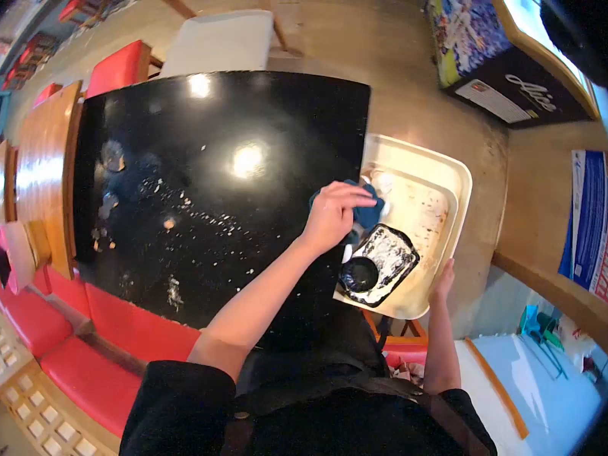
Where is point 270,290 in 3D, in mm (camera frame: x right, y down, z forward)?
(-48, 90, 326)

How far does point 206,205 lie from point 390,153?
0.416 meters

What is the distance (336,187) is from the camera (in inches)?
14.17

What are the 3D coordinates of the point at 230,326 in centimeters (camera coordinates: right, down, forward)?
(-9.9, 13.6, 29.0)

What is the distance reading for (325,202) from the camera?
1.115 feet

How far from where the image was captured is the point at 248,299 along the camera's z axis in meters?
0.310

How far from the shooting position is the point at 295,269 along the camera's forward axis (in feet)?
1.133

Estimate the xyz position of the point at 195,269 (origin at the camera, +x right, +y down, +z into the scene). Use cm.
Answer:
(-23.6, 9.0, 46.2)

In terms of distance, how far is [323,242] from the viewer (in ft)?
1.151

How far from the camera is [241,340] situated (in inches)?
11.63

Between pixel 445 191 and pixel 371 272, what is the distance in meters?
0.269

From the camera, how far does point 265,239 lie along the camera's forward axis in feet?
1.442

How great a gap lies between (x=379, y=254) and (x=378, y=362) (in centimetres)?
25.3

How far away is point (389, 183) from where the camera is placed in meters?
0.500

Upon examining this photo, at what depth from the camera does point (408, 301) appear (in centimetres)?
53.9
